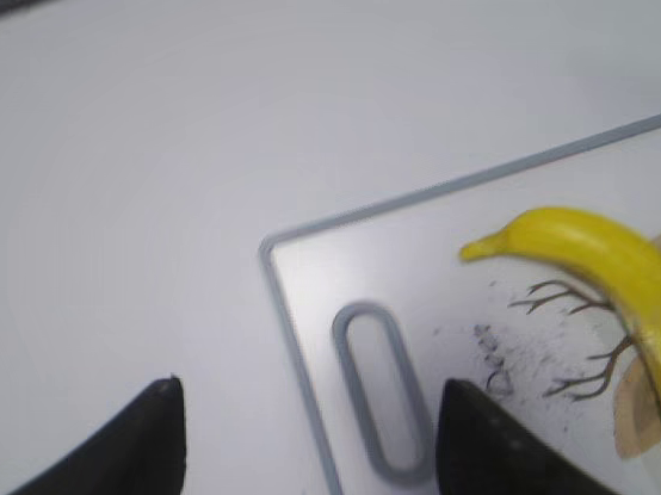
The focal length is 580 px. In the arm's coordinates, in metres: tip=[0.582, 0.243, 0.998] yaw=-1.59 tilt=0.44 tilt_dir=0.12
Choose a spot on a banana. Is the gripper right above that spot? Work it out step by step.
Banana: at (574, 239)
Going straight down, the gripper lands at: (329, 353)
Offset right in the image ≈ 0.130 m
Offset up in the image ≈ 0.065 m
Image right, in the arm's axes = (cos(yaw), sin(yaw)) = (cos(-1.59), sin(-1.59)) = (-0.019, -1.000)
Image up, in the arm's axes = (-sin(yaw), cos(yaw)) = (1.000, -0.019)
Move = offset right × image right + offset up × image up = 0.130 × (-0.019, -1.000) + 0.065 × (1.000, -0.019) = (0.063, -0.131) m
Target = tip + move = (0.582, 0.243) + (0.063, -0.131) = (0.645, 0.112) m
Length of the move = √(0.063² + (-0.131)²) = 0.145 m
Lined up (within 0.02 m)? 0.145 ≥ 0.02, so no
